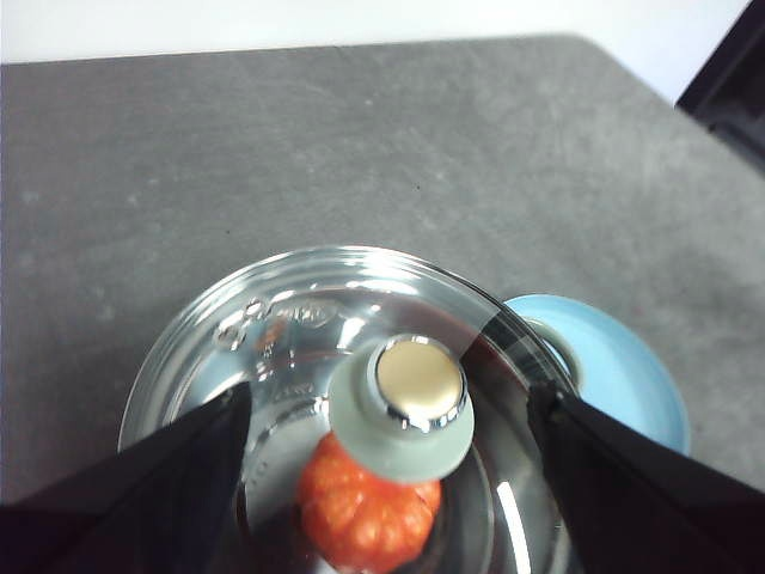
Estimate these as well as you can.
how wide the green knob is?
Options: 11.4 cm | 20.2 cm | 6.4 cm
6.4 cm
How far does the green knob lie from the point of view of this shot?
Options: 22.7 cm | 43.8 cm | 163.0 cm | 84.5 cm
22.7 cm
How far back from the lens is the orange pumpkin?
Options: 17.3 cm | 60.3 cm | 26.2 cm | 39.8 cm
26.2 cm
